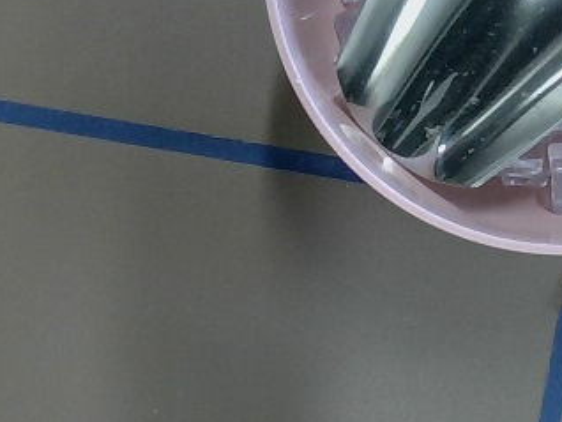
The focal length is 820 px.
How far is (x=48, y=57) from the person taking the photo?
1.267ft

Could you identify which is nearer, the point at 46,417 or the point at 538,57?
the point at 538,57

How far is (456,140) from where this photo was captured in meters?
0.296

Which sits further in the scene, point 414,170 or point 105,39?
point 105,39

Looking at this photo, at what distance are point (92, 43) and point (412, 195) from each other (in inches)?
7.05

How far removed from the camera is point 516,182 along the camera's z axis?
1.024 feet

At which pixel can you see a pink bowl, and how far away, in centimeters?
(327,85), 29.8 centimeters

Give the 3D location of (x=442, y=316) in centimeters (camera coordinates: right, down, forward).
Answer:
(7.3, 4.8, 36.4)

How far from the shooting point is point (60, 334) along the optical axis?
38.8 centimetres

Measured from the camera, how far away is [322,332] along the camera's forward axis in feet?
1.218

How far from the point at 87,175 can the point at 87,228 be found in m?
0.024

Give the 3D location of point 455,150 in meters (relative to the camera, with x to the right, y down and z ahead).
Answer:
(0.064, -0.022, 0.297)

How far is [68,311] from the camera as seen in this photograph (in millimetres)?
387

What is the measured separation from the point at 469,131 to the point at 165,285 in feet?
0.532

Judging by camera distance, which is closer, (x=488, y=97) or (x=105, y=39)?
(x=488, y=97)

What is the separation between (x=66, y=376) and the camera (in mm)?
387

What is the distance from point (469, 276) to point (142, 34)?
7.24 inches

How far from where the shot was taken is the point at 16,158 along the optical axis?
1.276 ft
